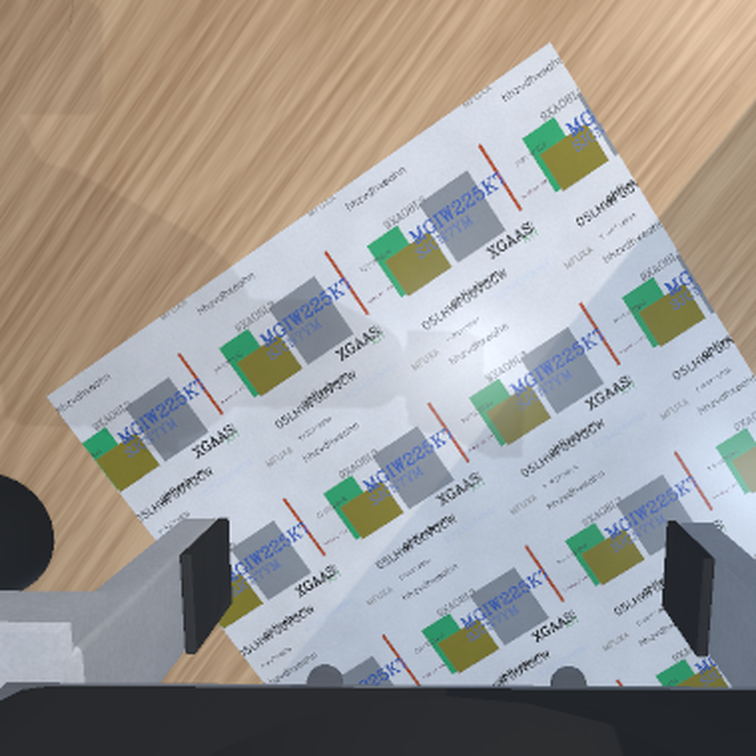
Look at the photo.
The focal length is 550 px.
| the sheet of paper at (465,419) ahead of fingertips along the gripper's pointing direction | 6.2 cm |
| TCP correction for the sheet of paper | right 0.6 cm and up 2.2 cm |
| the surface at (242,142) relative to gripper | left 6.9 cm, up 11.5 cm and forward 6.5 cm |
